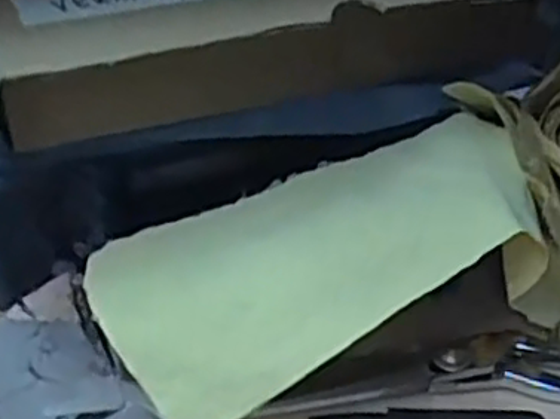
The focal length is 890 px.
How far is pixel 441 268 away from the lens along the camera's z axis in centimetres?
33.8

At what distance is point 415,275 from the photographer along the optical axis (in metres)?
0.342

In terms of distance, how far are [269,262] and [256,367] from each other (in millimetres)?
43

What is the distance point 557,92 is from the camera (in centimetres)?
43.6

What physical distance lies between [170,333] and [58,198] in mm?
90

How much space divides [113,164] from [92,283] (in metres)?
0.078

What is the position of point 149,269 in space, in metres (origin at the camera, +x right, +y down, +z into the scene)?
(-0.053, 0.025, 0.365)

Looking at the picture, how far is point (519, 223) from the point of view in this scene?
341 millimetres

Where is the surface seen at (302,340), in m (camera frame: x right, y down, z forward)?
(0.009, 0.050, 0.339)

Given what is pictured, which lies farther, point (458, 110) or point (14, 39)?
point (458, 110)

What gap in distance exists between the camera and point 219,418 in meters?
0.347

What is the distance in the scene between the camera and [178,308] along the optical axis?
35.4 cm

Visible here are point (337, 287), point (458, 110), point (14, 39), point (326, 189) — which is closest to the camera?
point (14, 39)

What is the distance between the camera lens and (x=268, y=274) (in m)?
0.354

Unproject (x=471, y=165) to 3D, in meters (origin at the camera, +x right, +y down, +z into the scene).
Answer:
(0.080, -0.018, 0.372)

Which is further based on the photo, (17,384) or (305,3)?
(17,384)

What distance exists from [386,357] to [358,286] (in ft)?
0.215

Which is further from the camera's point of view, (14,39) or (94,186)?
(94,186)

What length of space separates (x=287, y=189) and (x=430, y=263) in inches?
3.08

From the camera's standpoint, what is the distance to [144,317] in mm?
354

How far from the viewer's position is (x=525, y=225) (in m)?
0.343

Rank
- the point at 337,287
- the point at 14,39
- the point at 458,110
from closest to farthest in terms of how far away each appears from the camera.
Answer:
1. the point at 14,39
2. the point at 337,287
3. the point at 458,110

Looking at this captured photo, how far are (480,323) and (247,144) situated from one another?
13.9 cm
